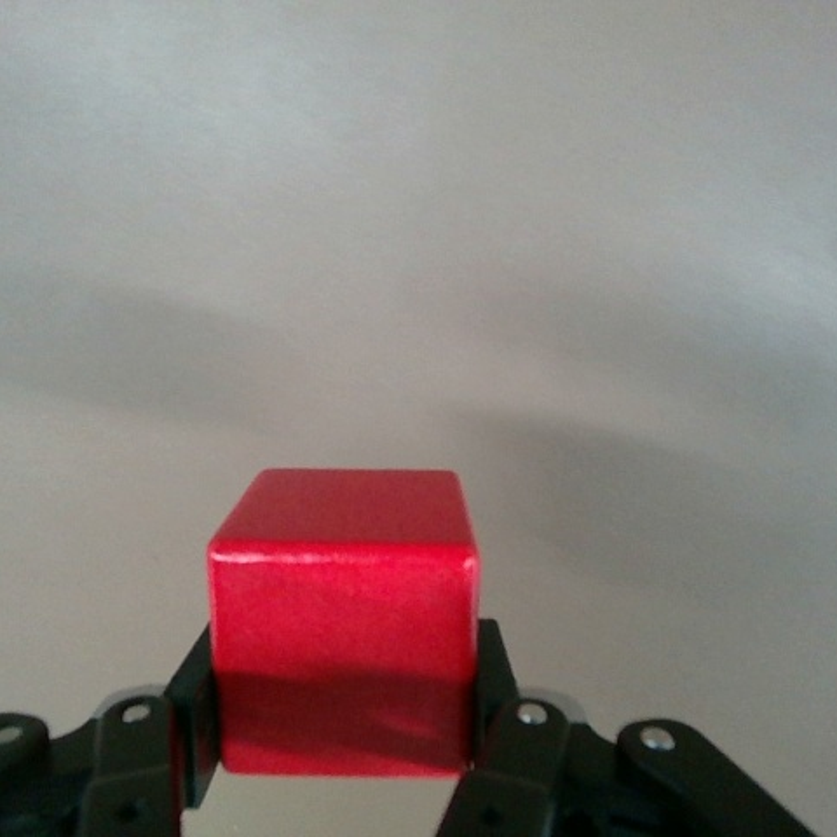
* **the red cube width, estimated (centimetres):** 5
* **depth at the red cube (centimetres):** 12
